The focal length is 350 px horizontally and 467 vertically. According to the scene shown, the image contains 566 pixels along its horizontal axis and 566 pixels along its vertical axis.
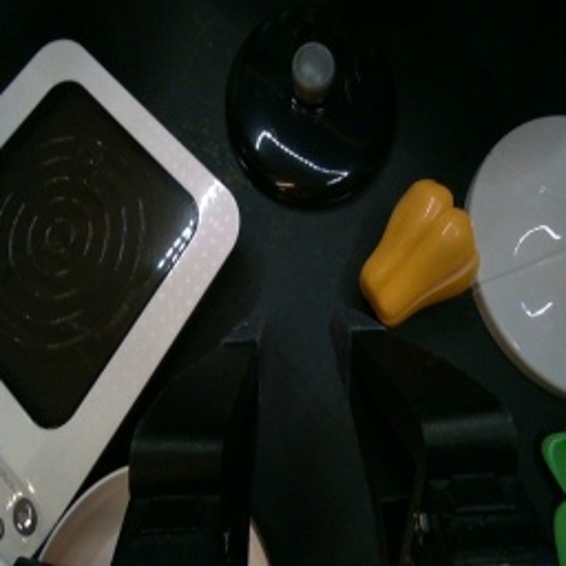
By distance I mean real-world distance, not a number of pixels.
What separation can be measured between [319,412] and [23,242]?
0.569ft

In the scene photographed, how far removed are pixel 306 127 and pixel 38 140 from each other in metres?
0.154

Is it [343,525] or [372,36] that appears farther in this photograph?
[372,36]

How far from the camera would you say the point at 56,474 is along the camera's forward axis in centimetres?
15.9

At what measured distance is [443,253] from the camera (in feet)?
0.570

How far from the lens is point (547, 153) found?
0.701ft

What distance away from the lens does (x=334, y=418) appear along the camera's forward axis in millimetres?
190

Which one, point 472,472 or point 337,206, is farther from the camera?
point 337,206

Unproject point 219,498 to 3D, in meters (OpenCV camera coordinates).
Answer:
(-0.013, 0.033, 0.071)

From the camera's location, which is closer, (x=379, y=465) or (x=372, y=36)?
(x=379, y=465)

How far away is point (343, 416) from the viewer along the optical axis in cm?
19.0

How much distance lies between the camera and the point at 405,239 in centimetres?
18.0

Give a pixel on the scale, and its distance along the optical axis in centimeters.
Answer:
(98, 244), 18.3 centimeters

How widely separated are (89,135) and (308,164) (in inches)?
5.00

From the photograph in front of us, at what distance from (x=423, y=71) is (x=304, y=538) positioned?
23.6cm

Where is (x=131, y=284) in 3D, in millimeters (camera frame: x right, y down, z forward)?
(-77, 0, 178)

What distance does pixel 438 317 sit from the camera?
0.203m

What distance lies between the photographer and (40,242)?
0.602 feet
